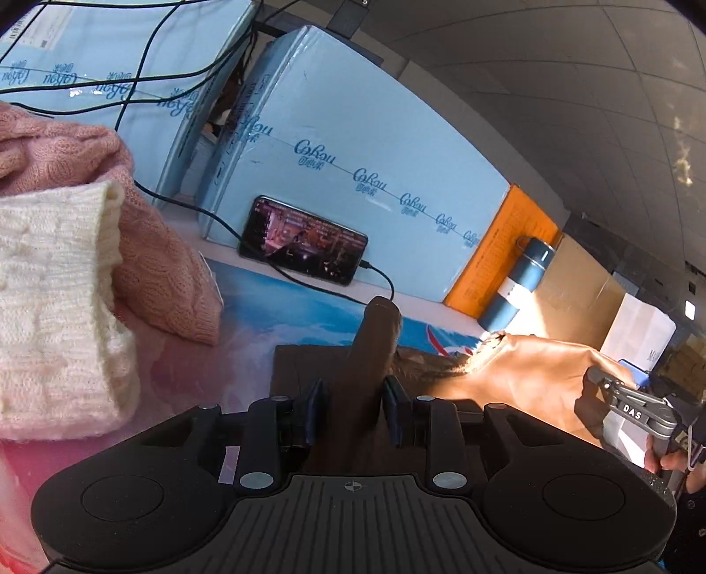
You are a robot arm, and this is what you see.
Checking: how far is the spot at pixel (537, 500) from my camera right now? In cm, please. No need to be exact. 5 centimeters
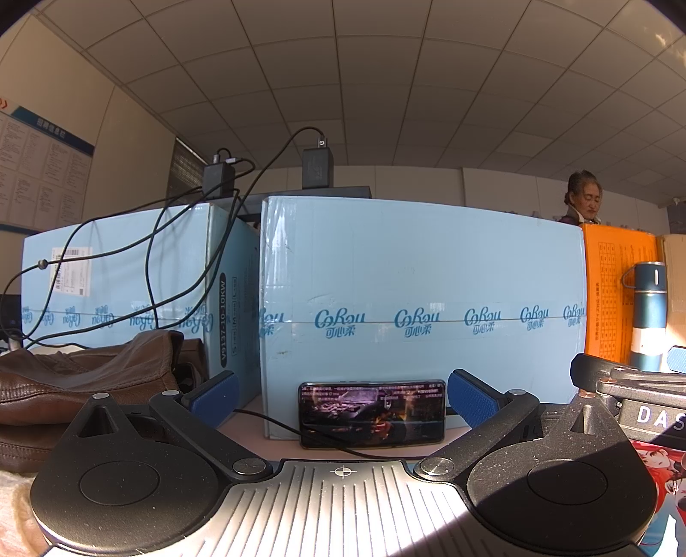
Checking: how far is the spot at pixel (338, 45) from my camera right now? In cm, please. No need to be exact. 175 centimeters
